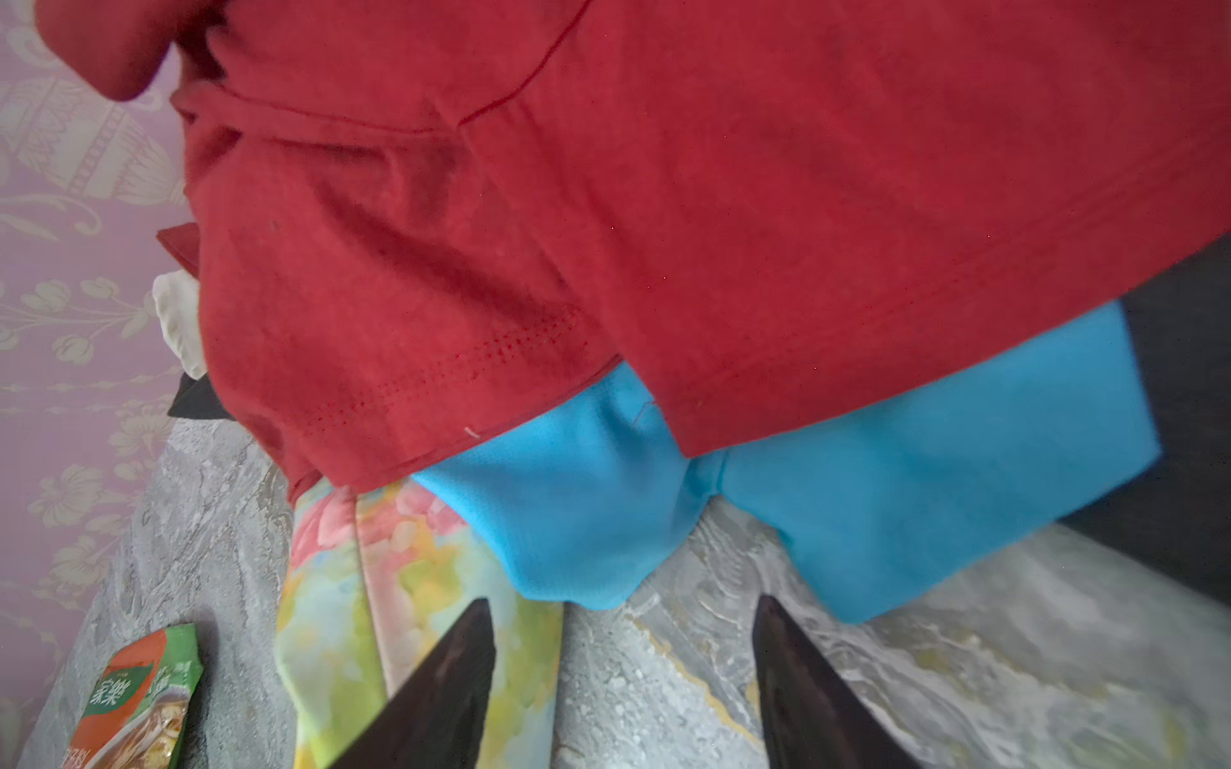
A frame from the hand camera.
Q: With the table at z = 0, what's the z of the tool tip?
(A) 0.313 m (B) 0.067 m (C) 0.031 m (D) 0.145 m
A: B
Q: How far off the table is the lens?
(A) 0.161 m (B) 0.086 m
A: A
